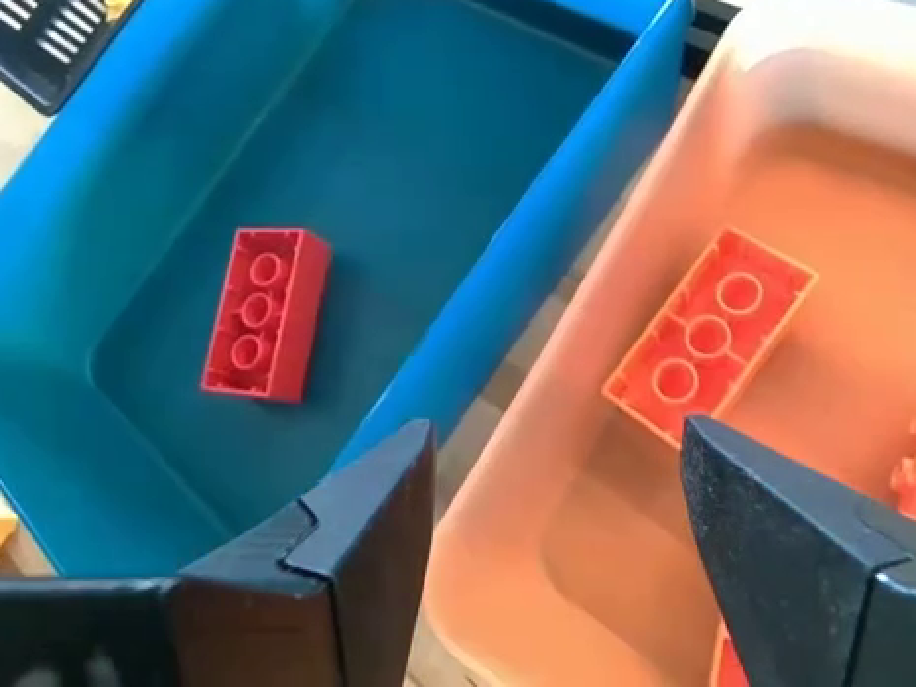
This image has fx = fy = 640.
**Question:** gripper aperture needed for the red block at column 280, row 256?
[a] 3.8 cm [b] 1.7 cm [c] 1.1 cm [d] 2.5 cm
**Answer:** a

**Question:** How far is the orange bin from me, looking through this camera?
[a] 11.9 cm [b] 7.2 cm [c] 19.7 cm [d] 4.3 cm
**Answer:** c

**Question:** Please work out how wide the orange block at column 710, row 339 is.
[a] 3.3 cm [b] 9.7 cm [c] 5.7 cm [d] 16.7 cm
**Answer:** a

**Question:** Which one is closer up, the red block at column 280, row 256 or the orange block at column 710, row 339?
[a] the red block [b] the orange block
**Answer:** b

